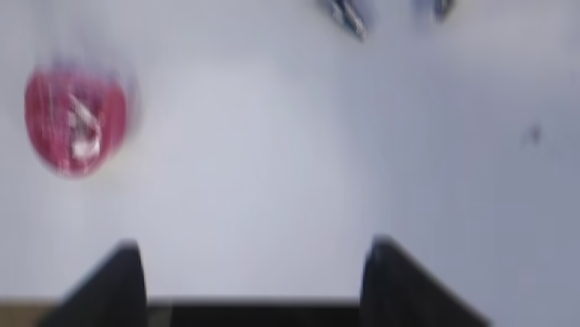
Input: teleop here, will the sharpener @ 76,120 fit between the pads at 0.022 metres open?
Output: No
